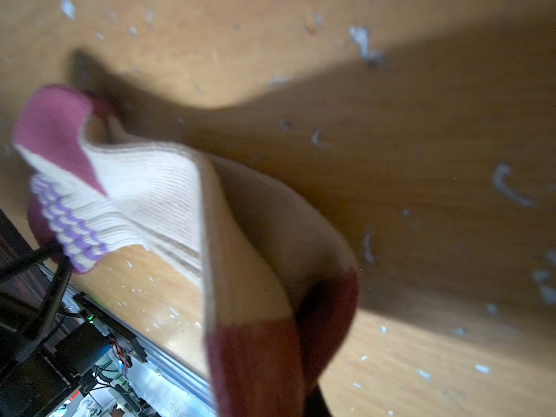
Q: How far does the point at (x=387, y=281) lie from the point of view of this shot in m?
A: 0.081 metres
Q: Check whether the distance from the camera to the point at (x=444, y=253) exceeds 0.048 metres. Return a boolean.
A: true
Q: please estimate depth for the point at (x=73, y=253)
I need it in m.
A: 0.173 metres
